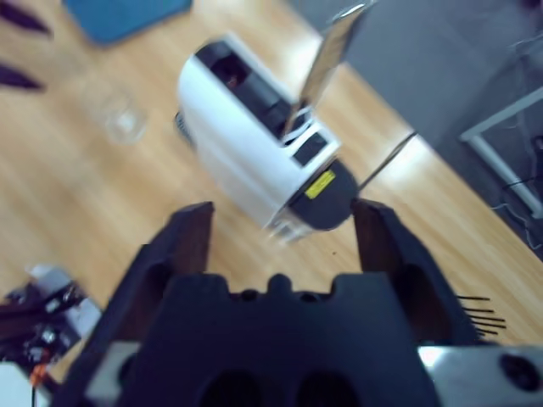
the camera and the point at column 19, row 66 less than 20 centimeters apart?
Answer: no
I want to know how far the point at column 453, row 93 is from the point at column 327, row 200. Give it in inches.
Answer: 76.6 inches
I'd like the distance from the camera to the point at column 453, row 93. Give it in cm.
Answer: 169.7 centimeters
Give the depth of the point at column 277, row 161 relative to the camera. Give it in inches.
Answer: 11.1 inches
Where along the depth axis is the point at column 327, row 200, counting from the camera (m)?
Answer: 0.330 meters
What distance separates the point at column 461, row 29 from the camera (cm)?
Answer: 188.5 centimeters
